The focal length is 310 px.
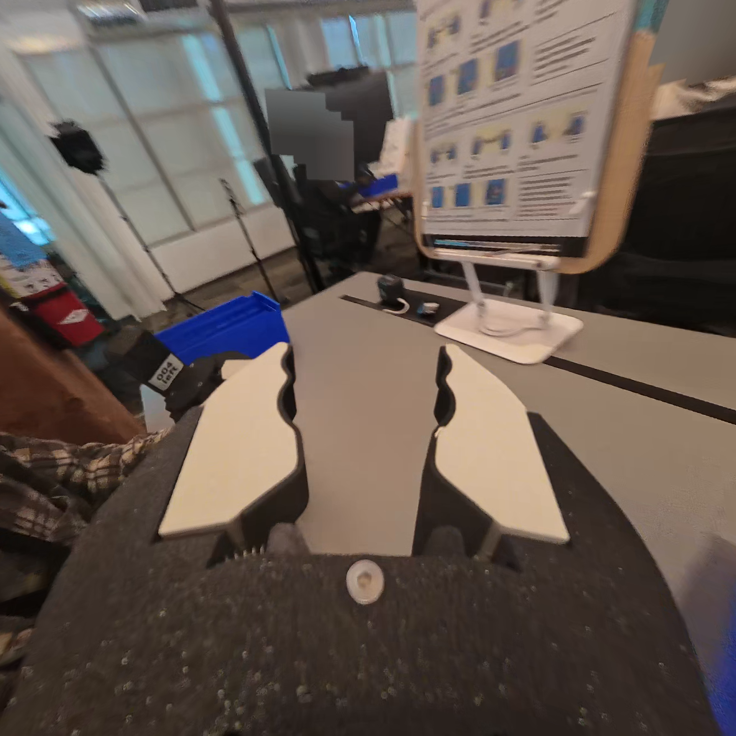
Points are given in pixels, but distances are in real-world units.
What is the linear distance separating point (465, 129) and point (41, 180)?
5085 millimetres

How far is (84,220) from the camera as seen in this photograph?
3707 mm

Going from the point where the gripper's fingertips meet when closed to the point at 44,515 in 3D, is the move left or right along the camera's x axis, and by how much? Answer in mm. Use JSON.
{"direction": "left", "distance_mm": 351}

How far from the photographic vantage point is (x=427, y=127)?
1.640 ft

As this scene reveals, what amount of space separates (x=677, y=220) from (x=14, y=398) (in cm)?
173.9

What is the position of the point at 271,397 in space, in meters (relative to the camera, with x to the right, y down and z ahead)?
(-0.029, 0.009, 0.094)

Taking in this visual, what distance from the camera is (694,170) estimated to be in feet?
2.53

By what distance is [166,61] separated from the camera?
3.85 metres

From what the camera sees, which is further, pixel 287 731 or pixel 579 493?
pixel 579 493

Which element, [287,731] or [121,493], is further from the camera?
[121,493]

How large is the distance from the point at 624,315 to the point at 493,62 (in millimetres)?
1095

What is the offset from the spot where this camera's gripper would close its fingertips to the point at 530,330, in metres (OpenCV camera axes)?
(0.299, -0.060, 0.424)

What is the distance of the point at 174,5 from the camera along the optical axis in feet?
10.43

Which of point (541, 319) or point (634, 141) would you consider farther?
point (541, 319)

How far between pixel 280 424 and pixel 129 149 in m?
5.62

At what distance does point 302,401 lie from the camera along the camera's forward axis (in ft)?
1.89

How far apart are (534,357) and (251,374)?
0.51m

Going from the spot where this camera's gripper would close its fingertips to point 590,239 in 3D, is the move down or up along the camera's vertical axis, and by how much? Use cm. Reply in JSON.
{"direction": "up", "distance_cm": 15.1}

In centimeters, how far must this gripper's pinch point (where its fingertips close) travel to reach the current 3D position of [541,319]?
54.1

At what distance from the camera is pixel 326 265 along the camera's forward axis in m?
3.61

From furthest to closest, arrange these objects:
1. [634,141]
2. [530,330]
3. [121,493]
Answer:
[530,330], [634,141], [121,493]

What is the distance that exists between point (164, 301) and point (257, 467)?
544.7 centimetres

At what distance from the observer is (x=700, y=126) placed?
28.39 inches

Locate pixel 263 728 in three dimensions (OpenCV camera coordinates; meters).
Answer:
(-0.012, 0.042, 0.036)

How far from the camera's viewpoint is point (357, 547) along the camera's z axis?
0.34 metres

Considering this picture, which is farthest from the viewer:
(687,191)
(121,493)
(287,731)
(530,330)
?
(687,191)

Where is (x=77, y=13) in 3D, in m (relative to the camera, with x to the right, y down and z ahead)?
(-3.056, -3.730, 3.250)
